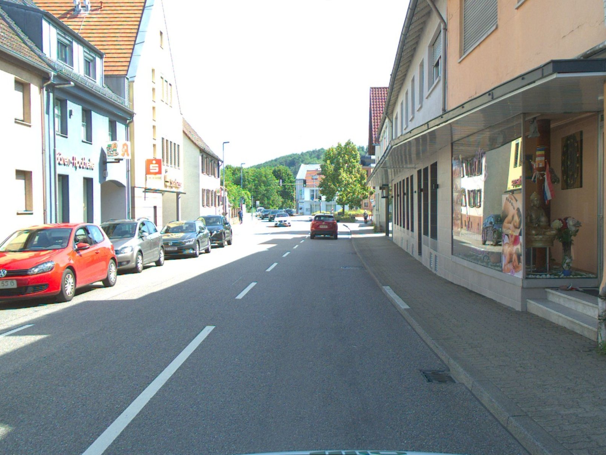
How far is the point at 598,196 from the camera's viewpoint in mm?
6692

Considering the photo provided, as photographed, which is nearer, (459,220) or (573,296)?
(573,296)

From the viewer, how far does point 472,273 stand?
462 inches

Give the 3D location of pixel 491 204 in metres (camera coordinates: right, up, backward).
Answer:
(3.82, 0.45, -12.30)

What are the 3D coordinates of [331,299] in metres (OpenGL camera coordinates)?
(0.55, -1.33, -11.87)

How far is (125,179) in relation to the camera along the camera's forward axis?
29.4 m

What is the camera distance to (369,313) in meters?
10.2

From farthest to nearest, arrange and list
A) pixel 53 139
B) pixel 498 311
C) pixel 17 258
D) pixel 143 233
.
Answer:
pixel 53 139 → pixel 143 233 → pixel 17 258 → pixel 498 311

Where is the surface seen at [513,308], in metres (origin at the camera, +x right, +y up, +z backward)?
(3.18, -1.16, -9.16)

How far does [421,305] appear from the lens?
33.9ft

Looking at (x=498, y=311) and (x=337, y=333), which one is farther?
(x=498, y=311)

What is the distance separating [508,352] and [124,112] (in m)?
25.0

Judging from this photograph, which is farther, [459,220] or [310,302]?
[459,220]

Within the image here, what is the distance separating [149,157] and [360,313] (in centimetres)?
2545

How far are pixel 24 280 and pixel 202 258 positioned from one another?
41.0ft

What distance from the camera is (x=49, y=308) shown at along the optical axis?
1112 cm

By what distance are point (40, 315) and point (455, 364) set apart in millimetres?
6893

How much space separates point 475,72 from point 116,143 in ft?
62.2

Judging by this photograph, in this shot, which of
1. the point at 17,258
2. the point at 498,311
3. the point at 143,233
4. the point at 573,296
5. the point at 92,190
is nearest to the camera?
the point at 573,296

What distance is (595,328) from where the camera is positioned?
265 inches

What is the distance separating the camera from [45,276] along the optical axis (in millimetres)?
11766

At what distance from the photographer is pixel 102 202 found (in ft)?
85.8

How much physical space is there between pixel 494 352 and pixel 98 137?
74.0ft
